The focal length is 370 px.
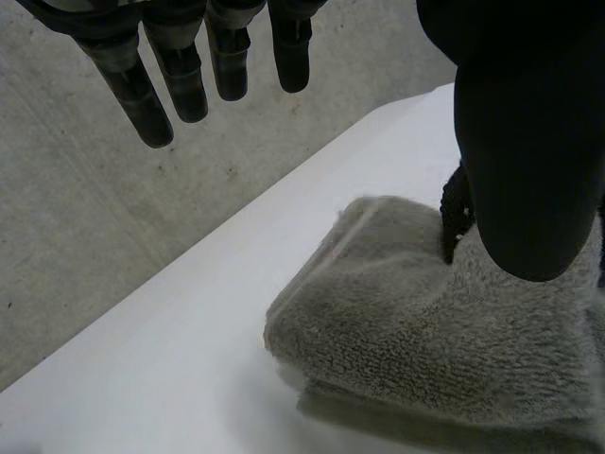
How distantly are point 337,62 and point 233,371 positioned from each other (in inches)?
30.14

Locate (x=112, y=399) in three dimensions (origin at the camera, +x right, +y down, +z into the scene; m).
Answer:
(-0.198, 0.175, 0.380)

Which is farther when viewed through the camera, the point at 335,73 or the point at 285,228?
the point at 335,73

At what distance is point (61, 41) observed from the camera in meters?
0.569

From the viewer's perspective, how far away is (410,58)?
39.78 inches

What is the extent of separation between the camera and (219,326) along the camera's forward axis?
1.306 ft

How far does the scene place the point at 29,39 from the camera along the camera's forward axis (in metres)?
0.548

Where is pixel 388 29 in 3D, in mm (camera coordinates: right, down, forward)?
(219, -519, 953)

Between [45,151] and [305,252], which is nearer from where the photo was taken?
[305,252]

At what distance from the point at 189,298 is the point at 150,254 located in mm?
214

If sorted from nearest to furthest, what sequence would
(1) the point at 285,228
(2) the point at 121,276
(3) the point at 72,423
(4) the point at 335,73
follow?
(3) the point at 72,423 → (1) the point at 285,228 → (2) the point at 121,276 → (4) the point at 335,73

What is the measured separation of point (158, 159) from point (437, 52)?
86.3 cm

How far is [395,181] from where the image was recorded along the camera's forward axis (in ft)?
1.618

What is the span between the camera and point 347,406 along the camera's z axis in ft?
0.782

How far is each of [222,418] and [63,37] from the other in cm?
61.2

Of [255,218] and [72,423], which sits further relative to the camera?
[255,218]

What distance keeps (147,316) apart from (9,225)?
10.14 inches

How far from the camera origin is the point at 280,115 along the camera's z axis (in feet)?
2.615

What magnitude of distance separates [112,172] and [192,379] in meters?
0.428

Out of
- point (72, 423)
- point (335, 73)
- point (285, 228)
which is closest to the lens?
point (72, 423)

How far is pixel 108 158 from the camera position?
61.9 cm

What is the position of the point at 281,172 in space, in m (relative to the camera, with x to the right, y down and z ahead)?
(-0.048, -0.125, 0.809)

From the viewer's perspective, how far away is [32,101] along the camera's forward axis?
55.5 centimetres
